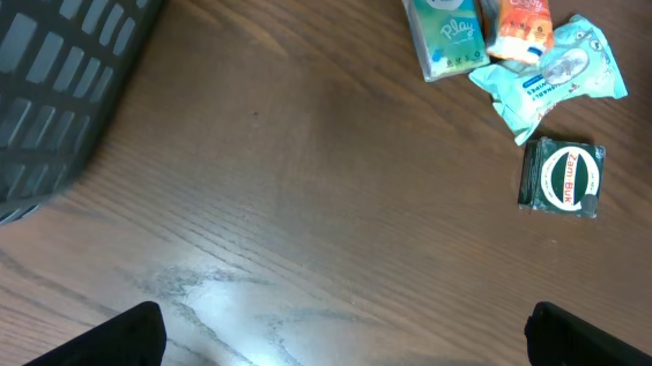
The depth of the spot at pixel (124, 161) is 31 cm.
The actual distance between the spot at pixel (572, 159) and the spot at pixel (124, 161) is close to 38 cm.
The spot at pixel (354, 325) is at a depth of 32 cm.
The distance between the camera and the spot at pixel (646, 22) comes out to 34 cm.
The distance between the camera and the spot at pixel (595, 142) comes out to 34 cm.
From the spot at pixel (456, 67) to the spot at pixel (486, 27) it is 4 cm.
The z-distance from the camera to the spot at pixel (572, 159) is 31 cm.
